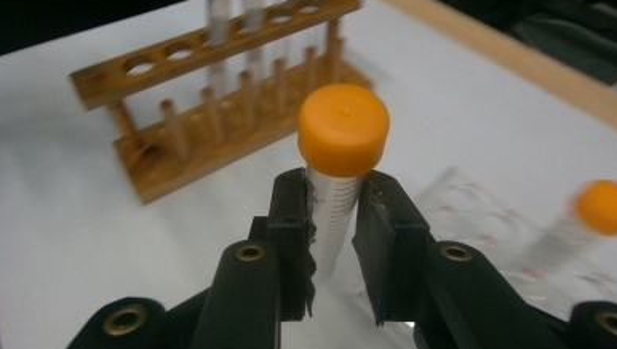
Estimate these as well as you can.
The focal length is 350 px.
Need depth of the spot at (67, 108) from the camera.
Looks like 0.334 m.
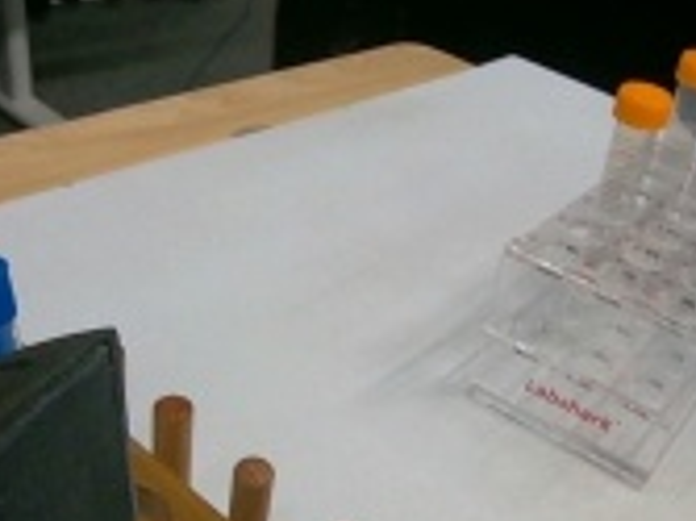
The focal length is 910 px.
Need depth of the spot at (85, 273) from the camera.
Looks like 0.405 m.
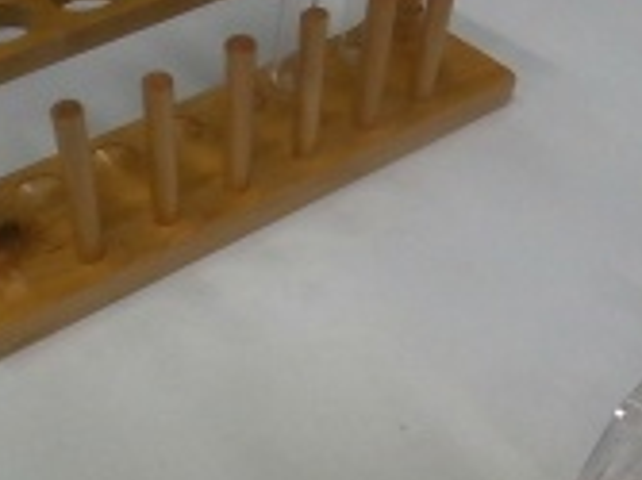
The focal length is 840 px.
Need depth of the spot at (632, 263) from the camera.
Looks like 0.310 m.
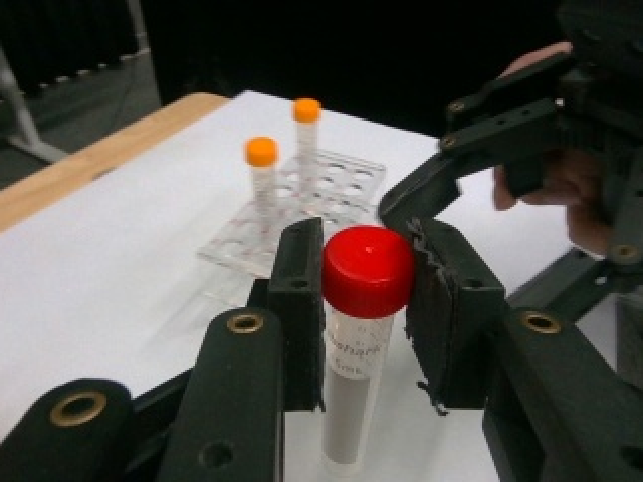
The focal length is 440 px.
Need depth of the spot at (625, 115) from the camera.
Looks like 0.160 m.
